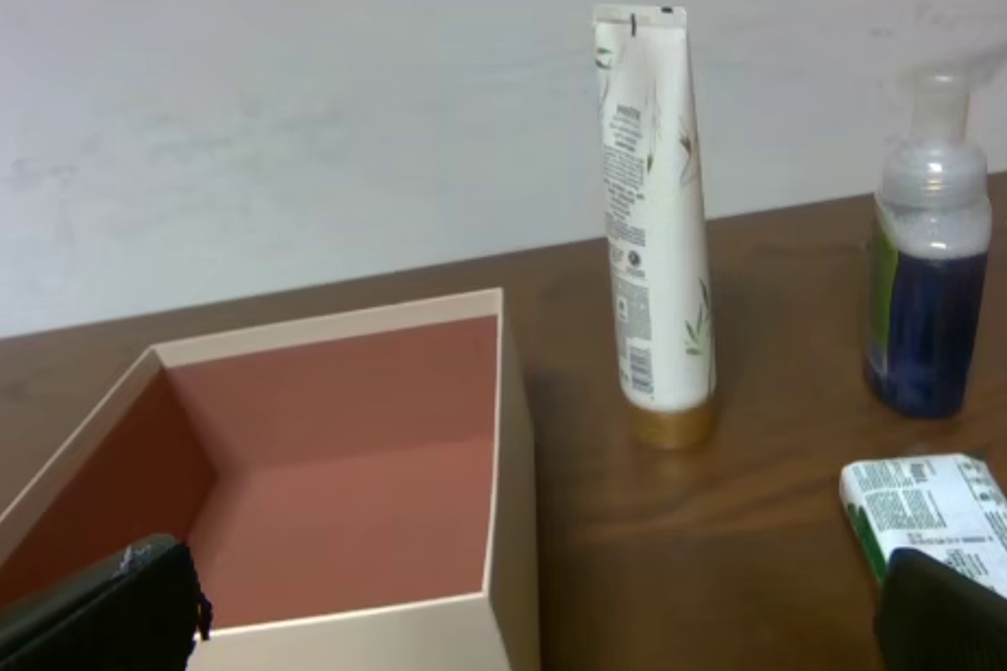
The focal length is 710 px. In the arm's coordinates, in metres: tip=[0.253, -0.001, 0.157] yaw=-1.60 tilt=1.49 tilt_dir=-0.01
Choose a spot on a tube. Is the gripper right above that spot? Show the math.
Tube: at (661, 293)
Where the gripper would land: below the image
Error right in the image ~ 0.044 m
Error up in the image ~ 0.223 m
Image right, in the arm's axes = (cos(yaw), sin(yaw)) = (cos(-1.60), sin(-1.60)) = (-0.029, -1.000)
Image up, in the arm's axes = (-sin(yaw), cos(yaw)) = (1.000, -0.029)
Move = error right * image right + error up * image up = 0.044 * (-0.029, -1.000) + 0.223 * (1.000, -0.029) = (0.222, -0.050) m
Target = tip + move = (0.253, -0.001) + (0.222, -0.050) = (0.475, -0.051) m
Distance to move = sqrt(0.222**2 + (-0.050)**2) = 0.228 m
Lined up (within 0.02 m)? 0.228 >= 0.02, so no
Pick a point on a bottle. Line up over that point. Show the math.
Bottle: at (929, 247)
Where the gripper would land: below the image
Error right in the image ~ 0.162 m
Error up in the image ~ 0.224 m
Image right, in the arm's axes = (cos(yaw), sin(yaw)) = (cos(-1.60), sin(-1.60)) = (-0.029, -1.000)
Image up, in the arm's axes = (-sin(yaw), cos(yaw)) = (1.000, -0.029)
Move = error right * image right + error up * image up = 0.162 * (-0.029, -1.000) + 0.224 * (1.000, -0.029) = (0.219, -0.168) m
Target = tip + move = (0.253, -0.001) + (0.219, -0.168) = (0.472, -0.169) m
Distance to move = sqrt(0.219**2 + (-0.168)**2) = 0.276 m
Lined up to begin with (within 0.02 m)? 0.276 >= 0.02, so no
